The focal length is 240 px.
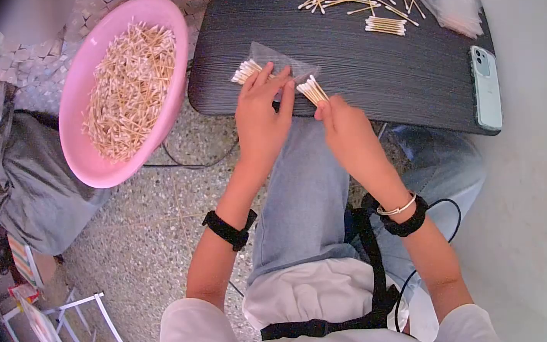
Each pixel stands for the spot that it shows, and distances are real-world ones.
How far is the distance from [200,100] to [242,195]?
0.551ft

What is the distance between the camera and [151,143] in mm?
314

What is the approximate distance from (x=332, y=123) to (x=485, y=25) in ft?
1.442

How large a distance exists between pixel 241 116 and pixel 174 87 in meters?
0.119

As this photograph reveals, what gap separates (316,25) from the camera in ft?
1.039

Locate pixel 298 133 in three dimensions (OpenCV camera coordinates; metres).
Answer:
(0.038, -0.059, 0.370)

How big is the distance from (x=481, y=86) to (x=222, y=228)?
49.7 centimetres

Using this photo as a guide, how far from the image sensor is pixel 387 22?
30.5 centimetres

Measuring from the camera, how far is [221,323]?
0.755 ft

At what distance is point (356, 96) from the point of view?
1.028ft

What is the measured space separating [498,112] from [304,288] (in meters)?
0.489

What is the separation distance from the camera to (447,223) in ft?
1.252

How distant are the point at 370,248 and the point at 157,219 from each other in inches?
32.04

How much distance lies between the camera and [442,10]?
282 millimetres

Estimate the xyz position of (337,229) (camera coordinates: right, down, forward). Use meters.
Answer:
(0.113, 0.107, 0.406)

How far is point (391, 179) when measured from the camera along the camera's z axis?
9.62 inches

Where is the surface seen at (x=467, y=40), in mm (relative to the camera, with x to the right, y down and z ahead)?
(348, -259, 281)

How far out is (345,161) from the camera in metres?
0.259
